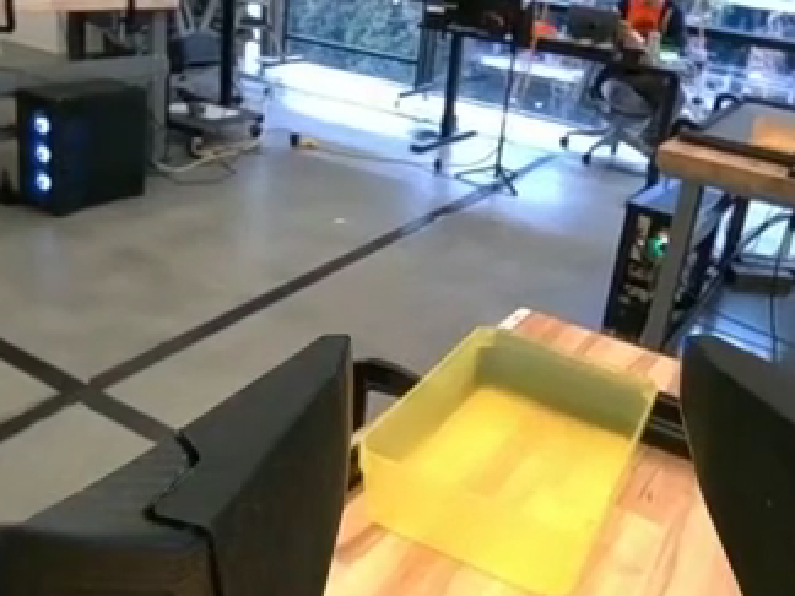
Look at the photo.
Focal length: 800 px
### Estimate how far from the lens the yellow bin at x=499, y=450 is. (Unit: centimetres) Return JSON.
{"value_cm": 71.8}

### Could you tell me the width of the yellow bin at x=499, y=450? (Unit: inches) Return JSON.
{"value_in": 7.9}

